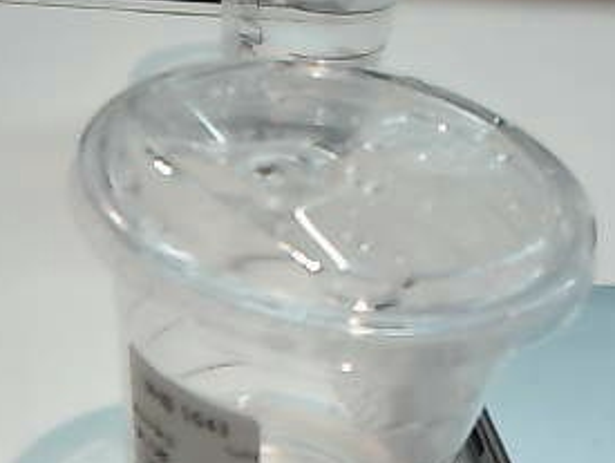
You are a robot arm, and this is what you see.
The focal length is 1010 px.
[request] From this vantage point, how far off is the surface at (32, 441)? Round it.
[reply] ~11 inches
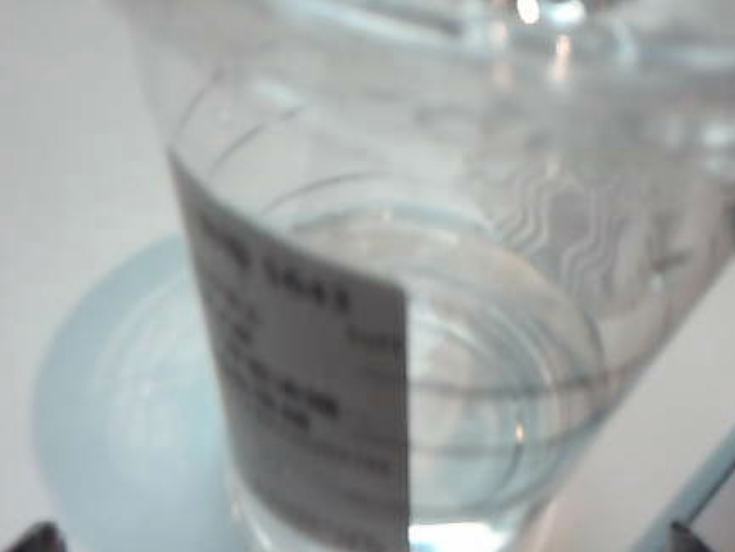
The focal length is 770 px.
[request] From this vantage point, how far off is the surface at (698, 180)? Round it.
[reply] ~10 inches
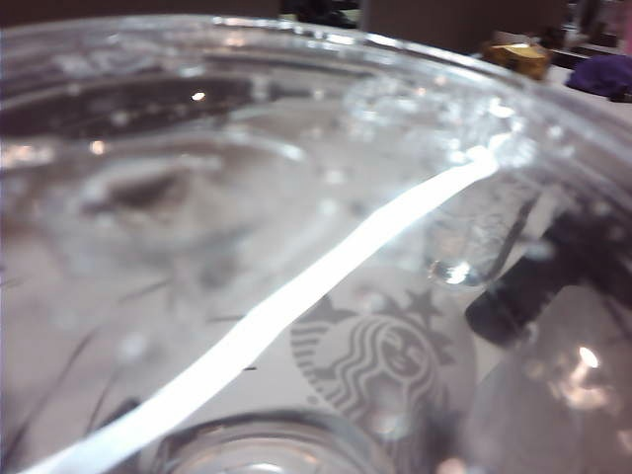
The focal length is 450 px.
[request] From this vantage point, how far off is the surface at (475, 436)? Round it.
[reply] ~10 inches
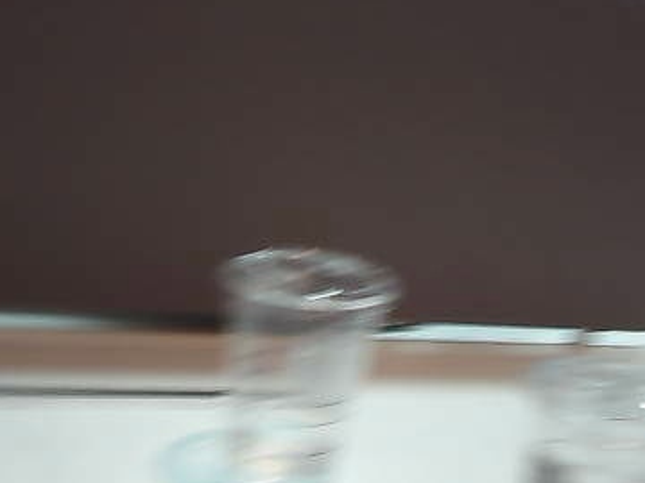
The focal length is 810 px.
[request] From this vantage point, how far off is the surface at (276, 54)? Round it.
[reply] ~27 inches
